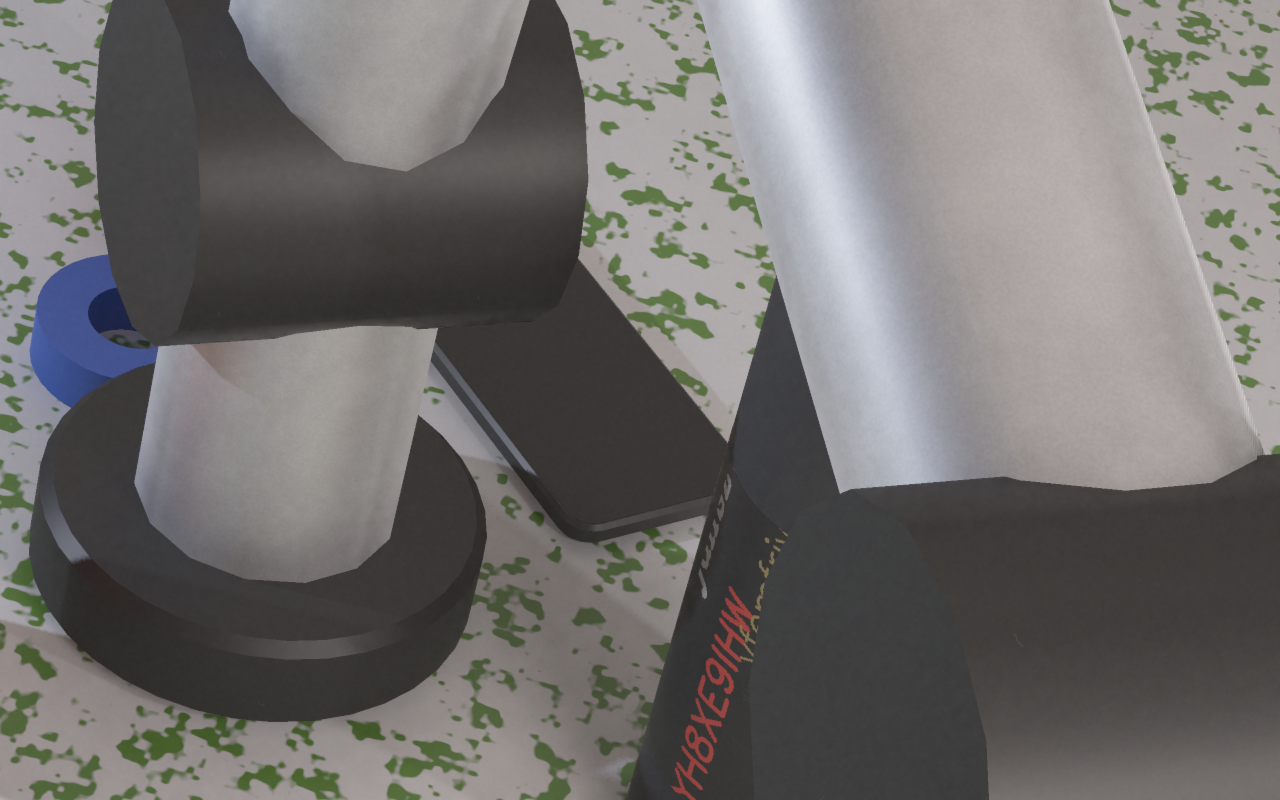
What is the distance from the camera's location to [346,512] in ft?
4.65

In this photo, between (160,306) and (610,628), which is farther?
(610,628)

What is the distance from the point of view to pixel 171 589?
141.6 cm

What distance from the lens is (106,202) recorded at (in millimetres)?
1391

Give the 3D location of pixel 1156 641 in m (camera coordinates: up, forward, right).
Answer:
(-0.044, 0.849, 0.095)

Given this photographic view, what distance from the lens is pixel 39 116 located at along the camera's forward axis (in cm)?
163.7

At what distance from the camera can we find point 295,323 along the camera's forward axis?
4.415 ft

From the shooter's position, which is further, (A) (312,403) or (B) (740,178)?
(B) (740,178)

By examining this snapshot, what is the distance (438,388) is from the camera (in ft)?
5.15

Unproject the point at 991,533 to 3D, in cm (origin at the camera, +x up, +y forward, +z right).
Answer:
(-2.5, 85.7, 6.5)

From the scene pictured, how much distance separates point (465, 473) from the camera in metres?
1.48

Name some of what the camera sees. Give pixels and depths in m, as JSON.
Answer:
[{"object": "phone", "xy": [586, 415], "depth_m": 1.561}]

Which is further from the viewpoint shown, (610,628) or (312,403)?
(610,628)

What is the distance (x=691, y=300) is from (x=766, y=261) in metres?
0.04

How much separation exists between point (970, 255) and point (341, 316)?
1.521 ft

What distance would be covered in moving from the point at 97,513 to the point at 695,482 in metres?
0.22

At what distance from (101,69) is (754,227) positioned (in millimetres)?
353

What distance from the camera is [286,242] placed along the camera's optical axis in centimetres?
131.8
